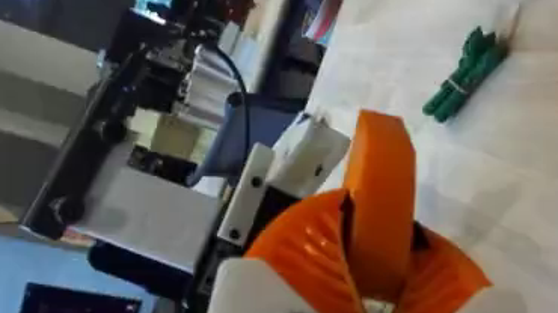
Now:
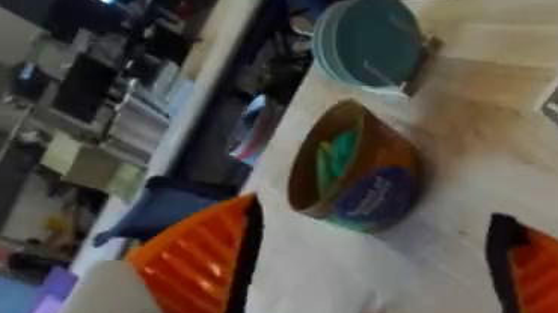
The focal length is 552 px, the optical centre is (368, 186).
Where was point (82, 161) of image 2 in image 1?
[163, 132]
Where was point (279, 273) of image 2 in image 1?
[382, 77]
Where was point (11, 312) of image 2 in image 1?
[123, 293]
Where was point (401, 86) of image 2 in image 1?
out of view
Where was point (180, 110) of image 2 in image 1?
[249, 68]
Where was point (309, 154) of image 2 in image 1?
out of view
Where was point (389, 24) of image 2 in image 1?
out of view
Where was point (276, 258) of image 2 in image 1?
[376, 69]
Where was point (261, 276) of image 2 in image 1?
[363, 94]
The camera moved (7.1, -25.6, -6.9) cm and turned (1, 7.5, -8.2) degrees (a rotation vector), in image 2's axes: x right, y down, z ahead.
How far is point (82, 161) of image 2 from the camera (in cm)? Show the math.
Match in image 1: (163, 132)
Lens distortion: small
Corrected for the turn = (163, 132) rotated by (-1, -7.5, 8.2) degrees = (87, 103)
Disparity in y = 103 - 161 = -58 px
Pixels from centre = 103 - 186 = -83 px
Depth = (focal length × move down - pixels from centre × move ahead) / disparity = (552 × (-25.6) - (-83) × (-6.9)) / (-58) = (-14131.2 - 572.7) / (-58) = -14703.9 / (-58) = 253.5 cm
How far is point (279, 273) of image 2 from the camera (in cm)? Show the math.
Match in image 1: (382, 77)
Lens distortion: small
Corrected for the turn = (382, 77) rotated by (-1, -7.5, 8.2) degrees = (325, 85)
Disparity in y = 85 - 273 = -188 px
Pixels from centre = 85 - 186 = -101 px
Depth = (focal length × move down - pixels from centre × move ahead) / disparity = (552 × (-25.6) - (-101) × (-6.9)) / (-188) = (-14131.2 - 696.9) / (-188) = -14828.1 / (-188) = 78.9 cm
